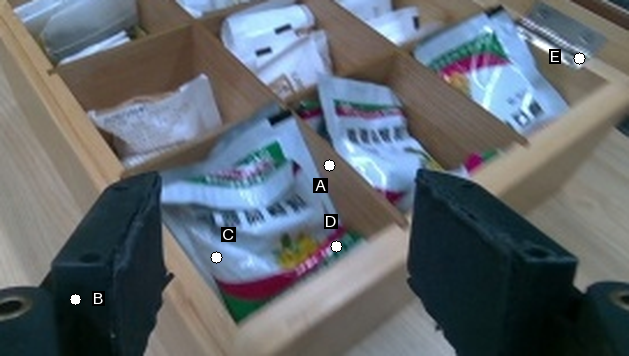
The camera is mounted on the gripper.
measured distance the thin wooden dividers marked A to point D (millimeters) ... 31
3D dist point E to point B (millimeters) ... 261
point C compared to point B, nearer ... point B
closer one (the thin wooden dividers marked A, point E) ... thin wooden dividers marked A
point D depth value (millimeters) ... 196
